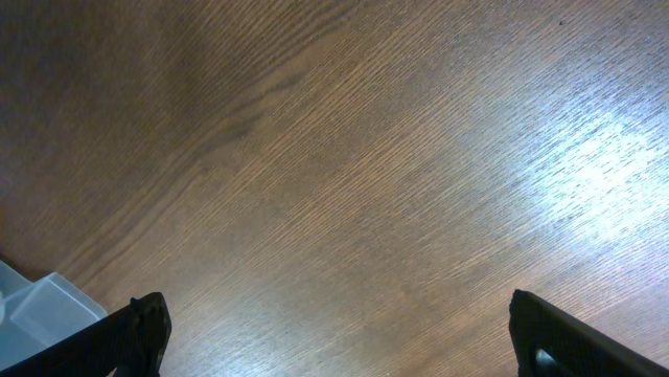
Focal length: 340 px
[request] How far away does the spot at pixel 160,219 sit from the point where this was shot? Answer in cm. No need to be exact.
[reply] 27 centimetres, roughly.
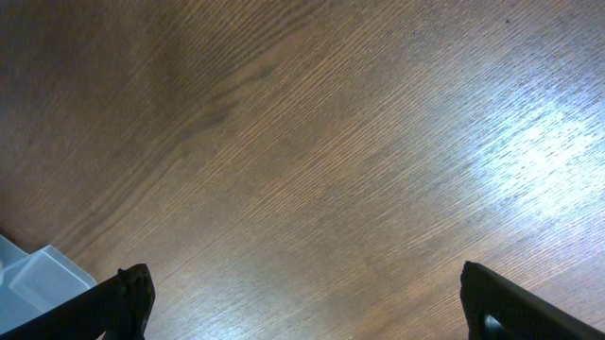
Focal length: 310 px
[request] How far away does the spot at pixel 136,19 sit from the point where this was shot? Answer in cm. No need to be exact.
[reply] 22 centimetres, roughly.
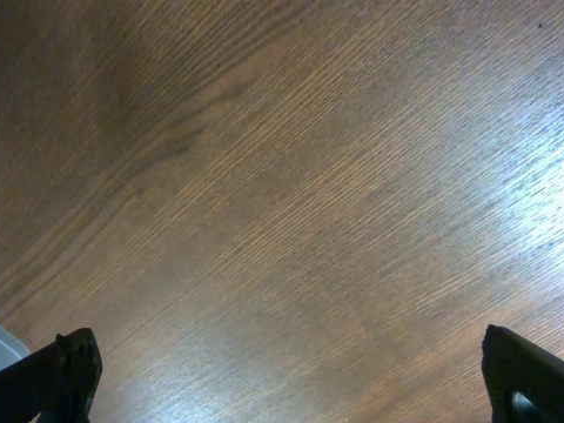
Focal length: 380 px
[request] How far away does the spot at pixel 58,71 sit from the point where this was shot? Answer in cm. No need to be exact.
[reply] 23 centimetres, roughly.
